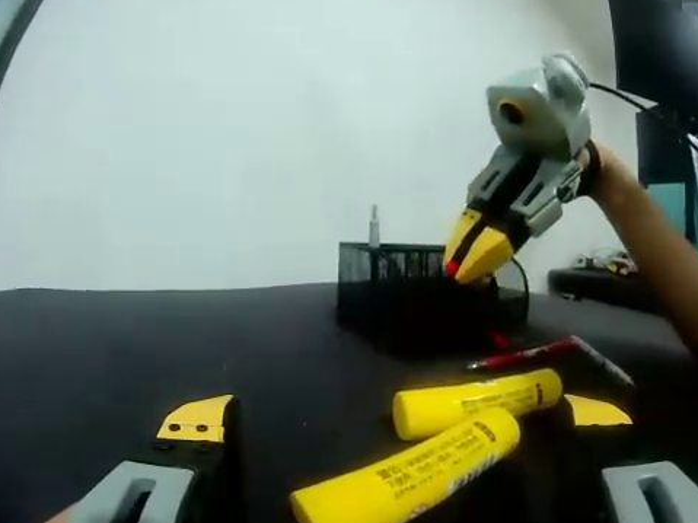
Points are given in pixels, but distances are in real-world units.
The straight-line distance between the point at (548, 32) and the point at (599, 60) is 697 millimeters.
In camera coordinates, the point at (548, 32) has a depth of 996 millimeters.
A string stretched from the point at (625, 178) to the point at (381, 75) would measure 638 millimeters.
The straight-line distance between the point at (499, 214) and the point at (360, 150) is 508 millimeters.
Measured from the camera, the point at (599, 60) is 1200 millimeters away.
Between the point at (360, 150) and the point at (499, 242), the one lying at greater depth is the point at (360, 150).
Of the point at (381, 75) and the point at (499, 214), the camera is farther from the point at (381, 75).
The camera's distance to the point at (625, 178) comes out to 200 millimeters.
